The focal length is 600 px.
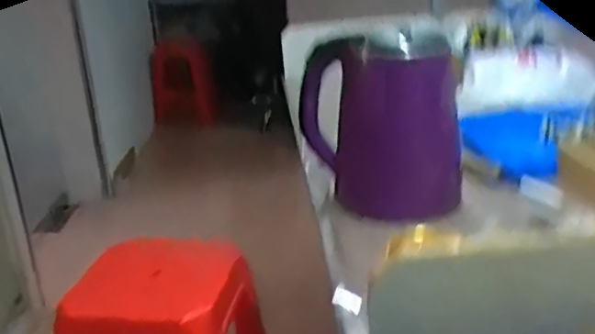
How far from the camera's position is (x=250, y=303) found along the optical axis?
1.209 m

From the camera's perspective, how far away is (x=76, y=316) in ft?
3.210

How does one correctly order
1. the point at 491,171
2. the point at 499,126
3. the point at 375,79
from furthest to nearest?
the point at 499,126
the point at 491,171
the point at 375,79

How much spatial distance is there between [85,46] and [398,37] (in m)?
1.876

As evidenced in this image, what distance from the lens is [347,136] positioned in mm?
784

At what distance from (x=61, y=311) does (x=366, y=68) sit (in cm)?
66.6

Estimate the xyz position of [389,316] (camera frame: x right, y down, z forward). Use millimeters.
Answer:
(70, 113, 457)

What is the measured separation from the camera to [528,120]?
1.051 meters

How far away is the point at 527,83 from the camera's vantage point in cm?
109.0

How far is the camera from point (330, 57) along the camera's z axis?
778 millimetres

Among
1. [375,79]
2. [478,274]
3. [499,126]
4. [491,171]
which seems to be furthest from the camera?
[499,126]

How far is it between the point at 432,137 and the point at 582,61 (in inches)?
20.05

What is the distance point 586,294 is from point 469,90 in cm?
74.9

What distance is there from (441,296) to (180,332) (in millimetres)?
682

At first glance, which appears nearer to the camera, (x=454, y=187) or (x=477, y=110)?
(x=454, y=187)

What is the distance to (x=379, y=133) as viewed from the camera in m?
0.760

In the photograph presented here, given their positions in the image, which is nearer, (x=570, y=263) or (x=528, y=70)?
(x=570, y=263)

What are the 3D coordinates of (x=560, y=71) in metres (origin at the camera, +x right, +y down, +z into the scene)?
(0.474, -0.173, 1.089)

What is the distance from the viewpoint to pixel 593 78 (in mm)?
1068

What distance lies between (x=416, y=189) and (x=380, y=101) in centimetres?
12.1

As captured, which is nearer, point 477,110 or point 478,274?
point 478,274

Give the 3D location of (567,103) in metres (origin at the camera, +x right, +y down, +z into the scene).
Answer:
(0.473, -0.112, 1.057)

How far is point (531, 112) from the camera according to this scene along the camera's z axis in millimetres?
1063
